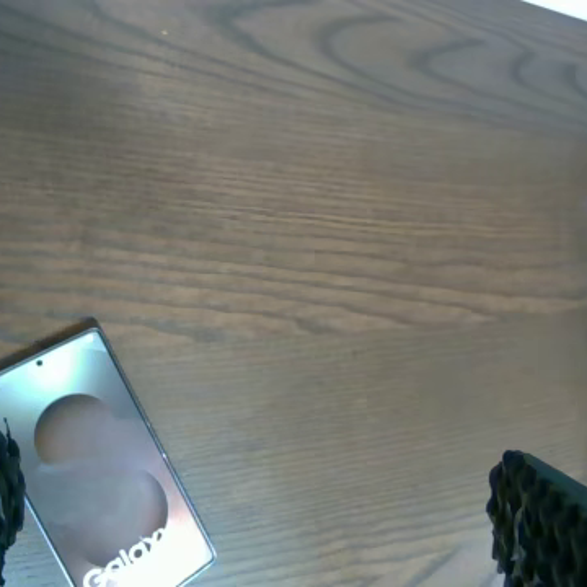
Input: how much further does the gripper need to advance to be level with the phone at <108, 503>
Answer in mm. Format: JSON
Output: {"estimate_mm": 152}
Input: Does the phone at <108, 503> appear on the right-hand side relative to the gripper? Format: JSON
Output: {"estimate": false}
